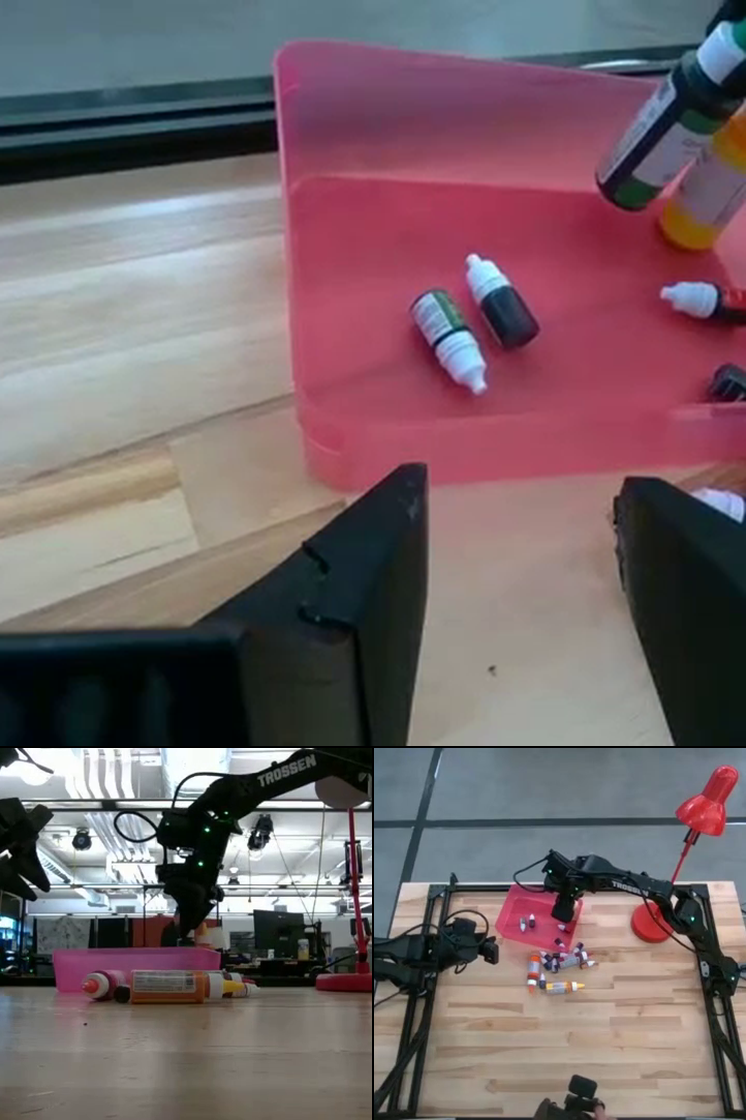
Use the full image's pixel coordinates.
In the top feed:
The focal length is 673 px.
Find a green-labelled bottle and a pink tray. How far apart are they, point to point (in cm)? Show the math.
Green-labelled bottle: at (448, 338), depth ≈ 27.7 cm
Pink tray: at (361, 270), depth ≈ 30.9 cm
Offset across the image ≈ 5.3 cm
Depth offset = 30.9 - 27.7 = 3.2 cm
Straight-line distance = √(offset across the image² + depth offset²) = √(5.3² + 3.2²) = 6.2 cm
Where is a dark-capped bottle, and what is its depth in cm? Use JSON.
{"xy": [742, 384], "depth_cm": 30.9}
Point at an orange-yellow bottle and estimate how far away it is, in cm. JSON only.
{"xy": [727, 171], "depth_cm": 32.5}
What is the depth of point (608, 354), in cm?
31.9
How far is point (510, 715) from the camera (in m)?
0.225
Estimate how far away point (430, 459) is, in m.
0.246
